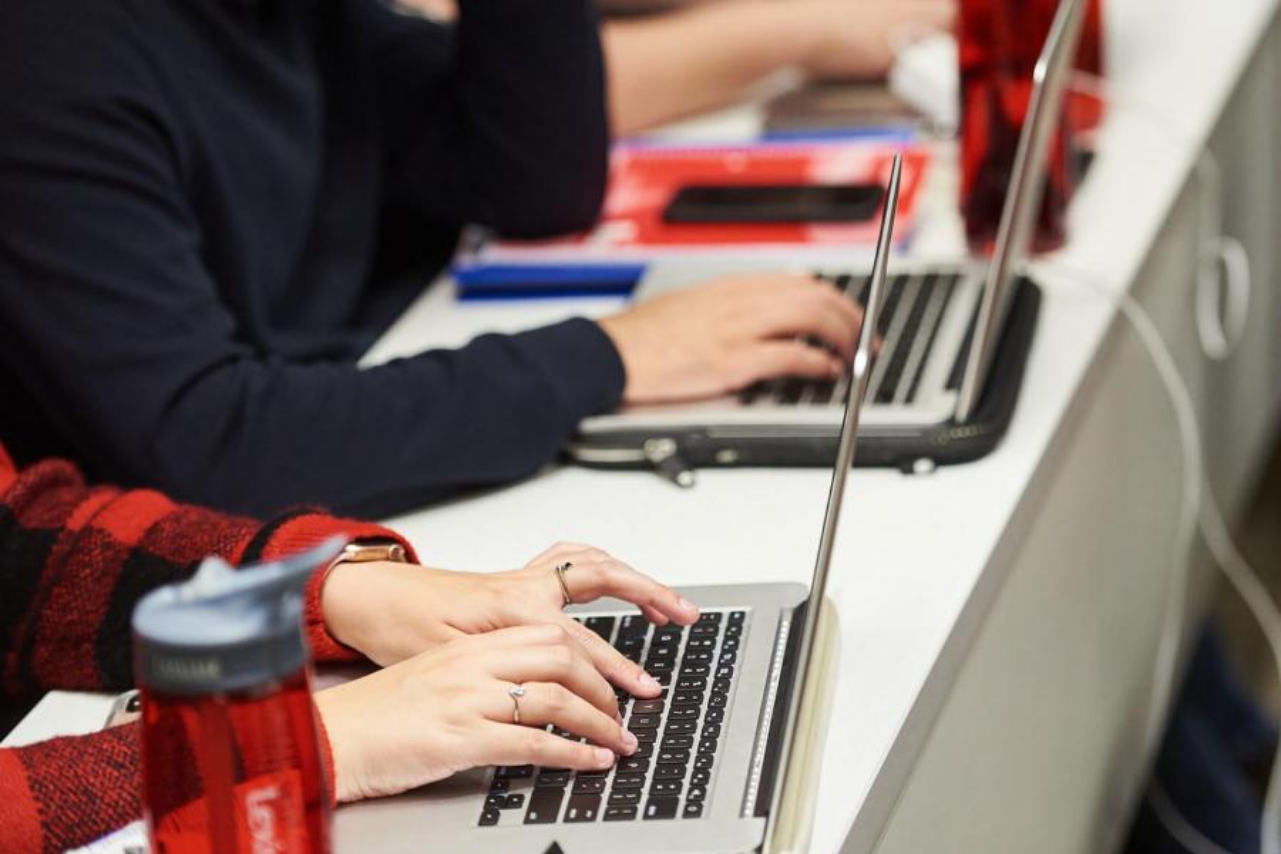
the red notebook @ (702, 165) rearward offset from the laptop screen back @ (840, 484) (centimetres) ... 79
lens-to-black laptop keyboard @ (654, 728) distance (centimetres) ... 127
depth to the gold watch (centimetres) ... 137
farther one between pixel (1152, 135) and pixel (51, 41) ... pixel (1152, 135)
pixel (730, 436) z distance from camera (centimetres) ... 156
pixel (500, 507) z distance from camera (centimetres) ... 155
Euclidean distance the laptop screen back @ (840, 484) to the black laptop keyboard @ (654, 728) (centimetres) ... 15
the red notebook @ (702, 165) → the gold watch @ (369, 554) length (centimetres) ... 70
